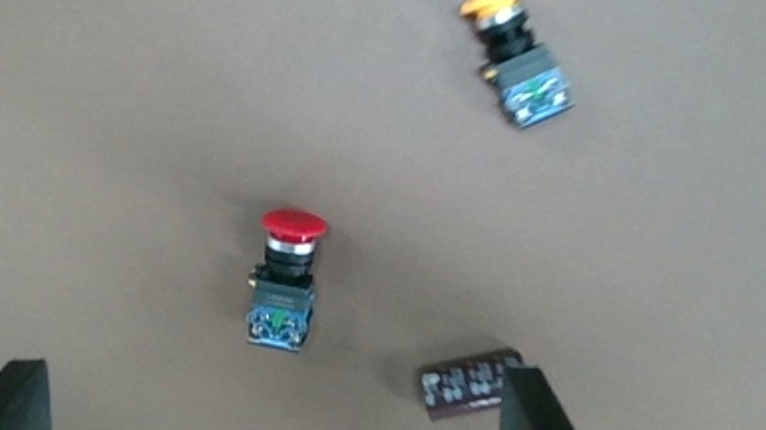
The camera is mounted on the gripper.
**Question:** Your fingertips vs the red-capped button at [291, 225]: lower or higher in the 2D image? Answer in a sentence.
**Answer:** The fingertips are lower in the 2D image.

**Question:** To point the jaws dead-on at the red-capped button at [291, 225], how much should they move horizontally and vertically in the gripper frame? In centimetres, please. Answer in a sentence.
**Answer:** The in-plane displacement from the gripper axis to the red-capped button at [291, 225] amounts to 1.1 cm to the left and 4.5 cm down.

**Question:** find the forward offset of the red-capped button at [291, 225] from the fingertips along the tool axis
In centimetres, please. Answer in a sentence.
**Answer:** Along the tool axis, the red-capped button at [291, 225] sits beyond the tool tip by 28.5 cm.

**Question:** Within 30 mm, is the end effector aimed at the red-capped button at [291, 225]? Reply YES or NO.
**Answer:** NO

